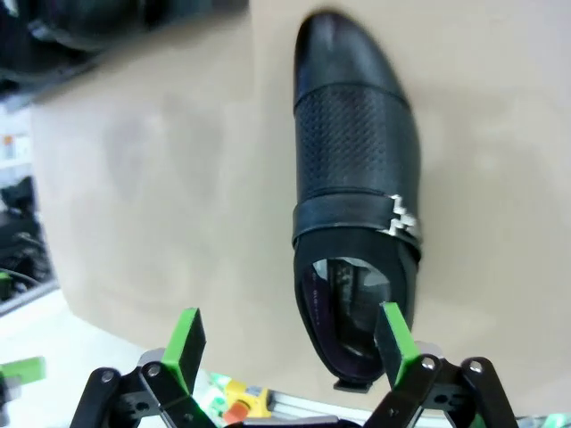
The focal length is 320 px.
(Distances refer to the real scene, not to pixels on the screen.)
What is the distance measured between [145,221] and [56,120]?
244 millimetres

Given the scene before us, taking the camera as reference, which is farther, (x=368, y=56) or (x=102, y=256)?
(x=102, y=256)

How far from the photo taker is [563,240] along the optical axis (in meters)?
0.20

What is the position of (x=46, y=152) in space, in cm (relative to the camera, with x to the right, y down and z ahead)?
(-39.4, -11.5, 42.4)

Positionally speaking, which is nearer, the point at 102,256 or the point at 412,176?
the point at 412,176

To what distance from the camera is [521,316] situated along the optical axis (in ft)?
0.75

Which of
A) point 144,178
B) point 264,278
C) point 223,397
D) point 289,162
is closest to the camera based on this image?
point 289,162

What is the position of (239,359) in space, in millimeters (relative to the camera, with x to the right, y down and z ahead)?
(-56, 168, 368)

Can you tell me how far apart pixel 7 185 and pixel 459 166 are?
2.84 metres

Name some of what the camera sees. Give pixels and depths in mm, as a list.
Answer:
- shoe (356, 178): 188 mm

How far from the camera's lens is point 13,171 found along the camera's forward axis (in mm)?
1875

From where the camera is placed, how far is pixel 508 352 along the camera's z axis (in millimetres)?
239

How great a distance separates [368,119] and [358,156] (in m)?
0.03

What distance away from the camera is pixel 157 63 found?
0.30m

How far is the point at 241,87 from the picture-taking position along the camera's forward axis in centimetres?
27.1

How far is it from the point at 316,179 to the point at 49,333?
4.962 ft

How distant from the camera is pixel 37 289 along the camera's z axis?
2.02 metres

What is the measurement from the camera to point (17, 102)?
1.087 feet
